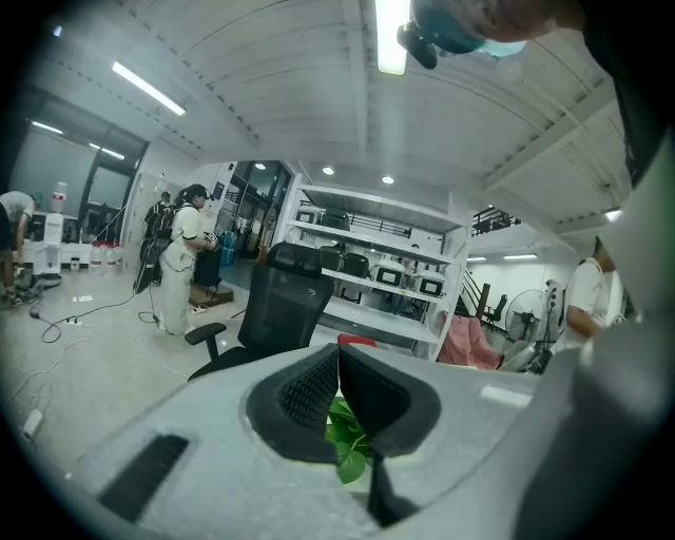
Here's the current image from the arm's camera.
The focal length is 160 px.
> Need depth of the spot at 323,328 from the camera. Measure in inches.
The depth is 87.3 inches.
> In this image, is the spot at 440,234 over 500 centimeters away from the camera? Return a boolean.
false
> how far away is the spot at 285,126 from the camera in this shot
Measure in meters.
I'd estimate 1.857 meters.
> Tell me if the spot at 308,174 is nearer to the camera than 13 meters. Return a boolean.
true
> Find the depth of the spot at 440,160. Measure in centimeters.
The spot at 440,160 sits about 187.7 centimeters away.
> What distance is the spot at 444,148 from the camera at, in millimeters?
About 1609 millimeters.
